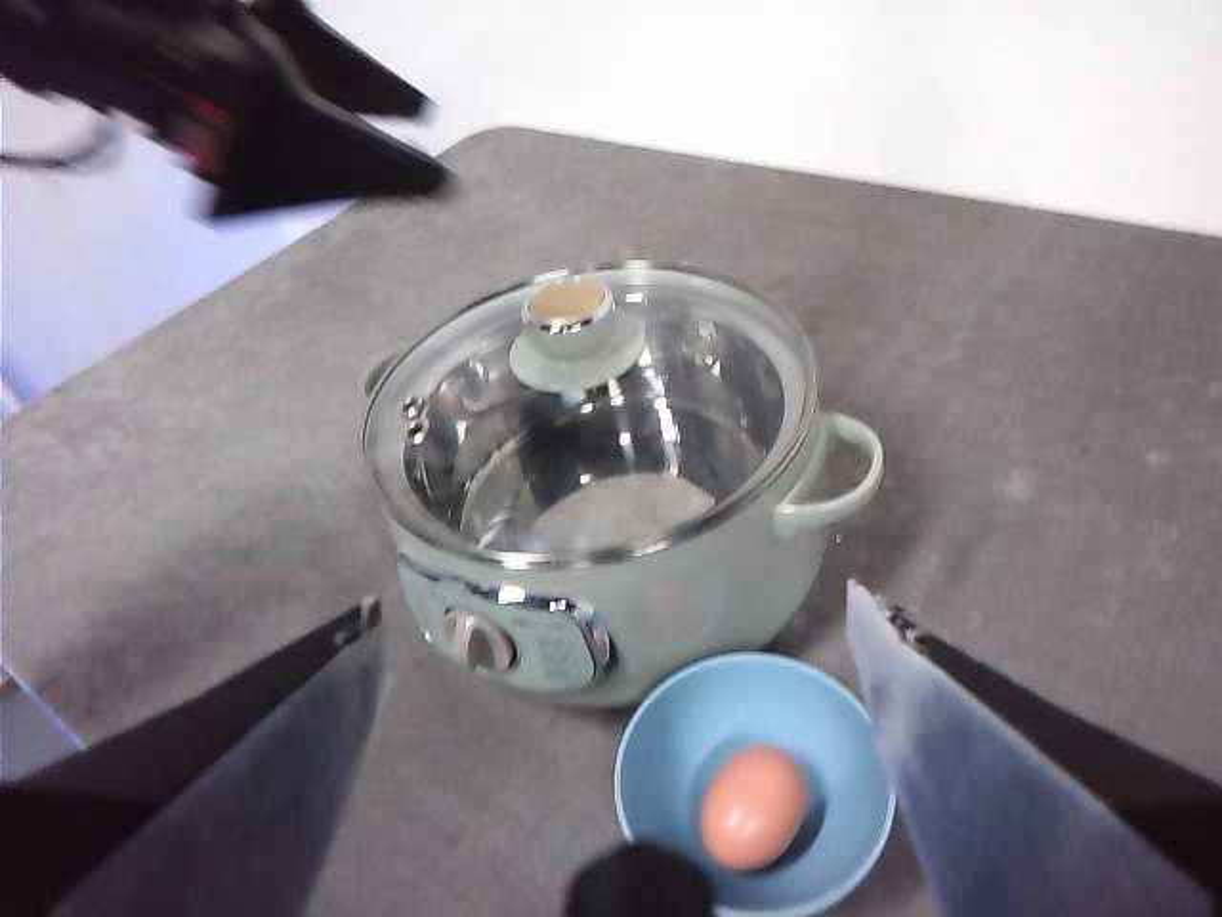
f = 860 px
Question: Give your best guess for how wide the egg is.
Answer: roughly 1.7 inches

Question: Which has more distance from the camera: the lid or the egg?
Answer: the lid

